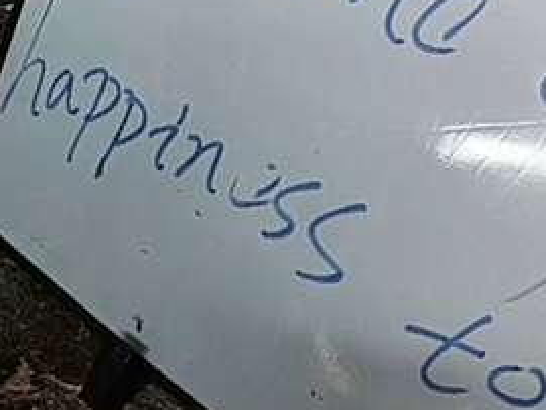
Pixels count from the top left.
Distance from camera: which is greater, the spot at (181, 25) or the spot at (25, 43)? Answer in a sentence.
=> That's the spot at (25, 43).
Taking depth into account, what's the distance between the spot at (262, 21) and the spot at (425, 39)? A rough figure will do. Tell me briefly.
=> About 57 millimeters.
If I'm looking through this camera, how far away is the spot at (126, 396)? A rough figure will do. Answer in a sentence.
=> That's 270 millimeters.
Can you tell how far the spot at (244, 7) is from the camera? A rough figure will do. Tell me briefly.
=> Maybe 232 millimeters.
